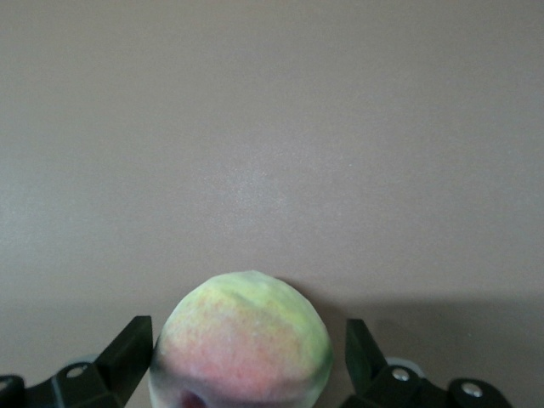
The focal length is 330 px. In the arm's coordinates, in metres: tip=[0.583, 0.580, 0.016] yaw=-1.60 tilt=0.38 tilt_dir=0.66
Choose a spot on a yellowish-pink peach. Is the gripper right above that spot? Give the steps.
Yellowish-pink peach: at (242, 340)
Going straight down, the gripper lands at: (252, 325)
Error right in the picture ≈ 0.009 m (as if seen from straight overhead; perspective puts the point's pixel left of the landing spot)
Error up in the picture ≈ 0.001 m
Picture right, in the arm's axes = (cos(yaw), sin(yaw)) = (cos(-1.60), sin(-1.60)) = (-0.029, -1.000)
Picture up, in the arm's axes = (-sin(yaw), cos(yaw)) = (1.000, -0.029)
Move = error right × picture right + error up × picture up = 0.009 × (-0.029, -1.000) + 0.001 × (1.000, -0.029) = (0.001, -0.009) m
Goal = tip + move = (0.583, 0.580) + (0.001, -0.009) = (0.584, 0.571) m
Distance to move = √(0.001² + (-0.009)²) = 0.009 m
Lined up (within 0.02 m)? 0.009 < 0.02, so yes
